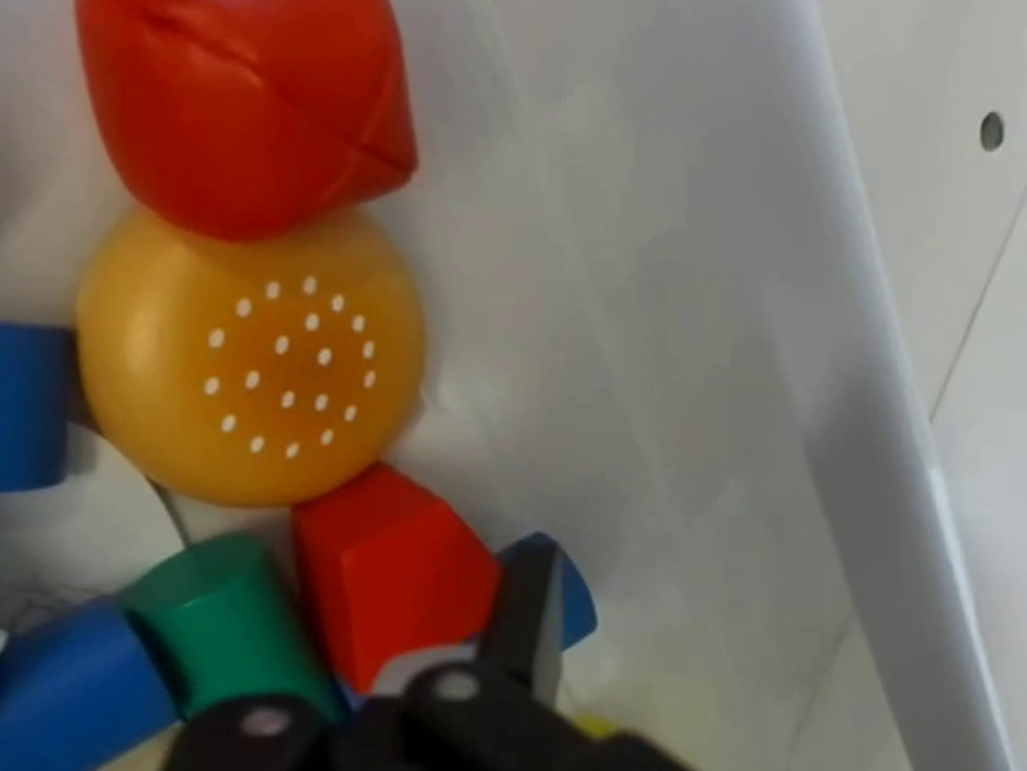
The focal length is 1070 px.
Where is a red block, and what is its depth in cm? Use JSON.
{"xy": [396, 569], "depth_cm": 21.9}
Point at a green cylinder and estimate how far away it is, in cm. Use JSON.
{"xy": [209, 605], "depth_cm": 20.9}
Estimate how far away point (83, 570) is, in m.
0.22
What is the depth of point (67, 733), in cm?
19.4
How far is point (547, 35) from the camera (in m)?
0.27
